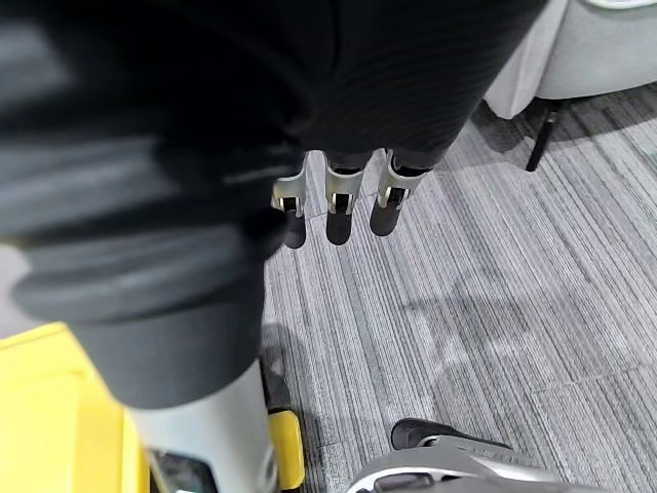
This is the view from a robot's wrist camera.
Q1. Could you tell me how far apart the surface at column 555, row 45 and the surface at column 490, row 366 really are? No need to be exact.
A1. 46 cm

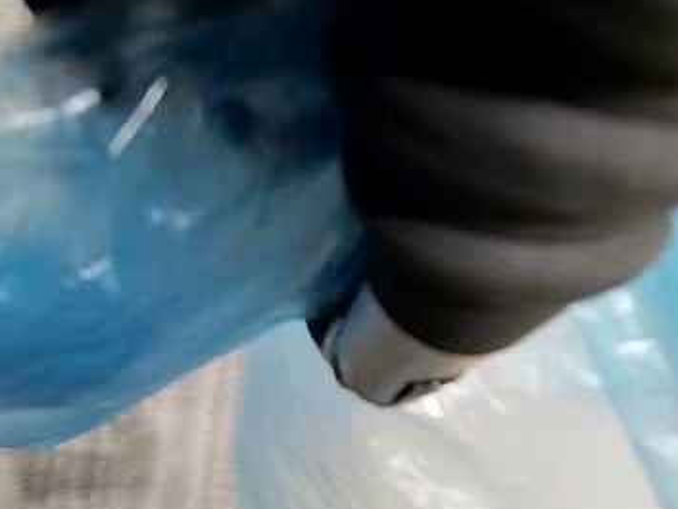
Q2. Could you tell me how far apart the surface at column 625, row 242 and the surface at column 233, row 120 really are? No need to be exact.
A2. 5 cm

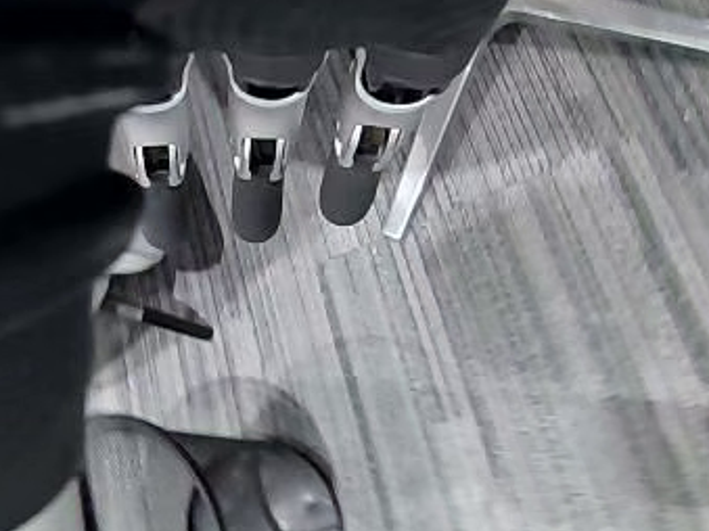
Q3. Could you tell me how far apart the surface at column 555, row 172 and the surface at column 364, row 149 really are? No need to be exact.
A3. 51 cm

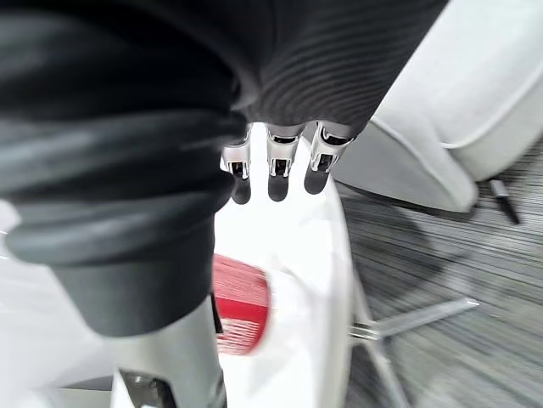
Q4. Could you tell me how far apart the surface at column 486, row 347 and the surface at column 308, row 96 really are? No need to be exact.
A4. 66 cm

